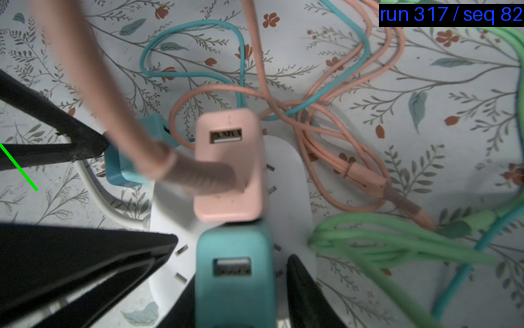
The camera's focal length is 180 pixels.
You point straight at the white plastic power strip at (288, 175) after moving 22 mm to the right and 30 mm up.
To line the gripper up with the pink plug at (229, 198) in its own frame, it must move 47 mm up.
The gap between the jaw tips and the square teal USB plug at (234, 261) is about 40 mm.
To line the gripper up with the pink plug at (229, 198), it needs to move 7 mm to the left.
